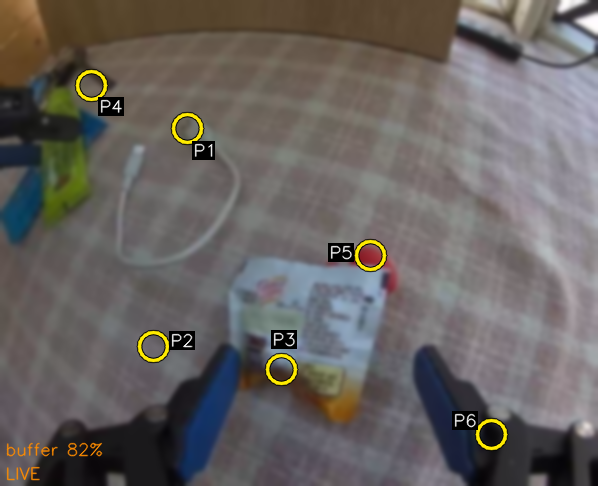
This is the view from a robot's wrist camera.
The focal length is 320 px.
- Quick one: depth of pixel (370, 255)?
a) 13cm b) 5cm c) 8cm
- a)
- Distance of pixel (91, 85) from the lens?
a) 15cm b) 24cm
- b)
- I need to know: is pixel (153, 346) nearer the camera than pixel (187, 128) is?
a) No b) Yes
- b)
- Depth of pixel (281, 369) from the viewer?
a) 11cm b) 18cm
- a)
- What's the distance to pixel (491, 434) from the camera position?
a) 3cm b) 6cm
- b)
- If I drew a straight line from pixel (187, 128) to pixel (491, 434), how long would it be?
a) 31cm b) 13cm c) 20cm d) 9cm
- c)
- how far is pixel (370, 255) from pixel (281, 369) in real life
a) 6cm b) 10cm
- a)
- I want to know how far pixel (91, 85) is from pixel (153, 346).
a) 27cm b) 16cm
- a)
